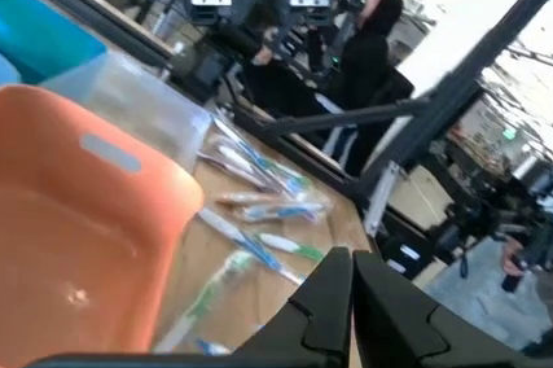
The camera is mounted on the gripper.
What is the separation between the fingertips and the toothbrush at pixel 276,241?
Options: 23.2 centimetres | 39.6 centimetres | 67.7 centimetres

39.6 centimetres

